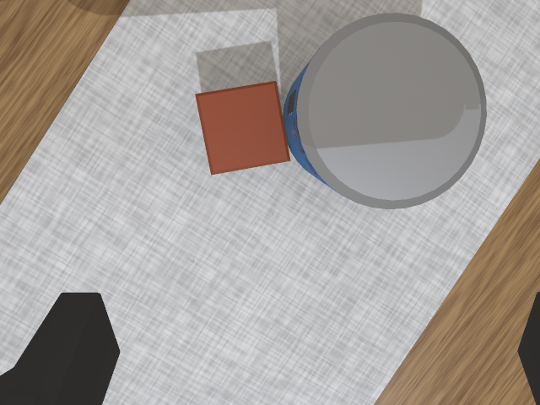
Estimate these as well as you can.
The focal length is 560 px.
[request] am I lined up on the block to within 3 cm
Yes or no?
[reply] no
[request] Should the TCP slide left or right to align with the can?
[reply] right
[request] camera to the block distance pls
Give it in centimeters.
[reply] Somewhere near 27.2 cm.
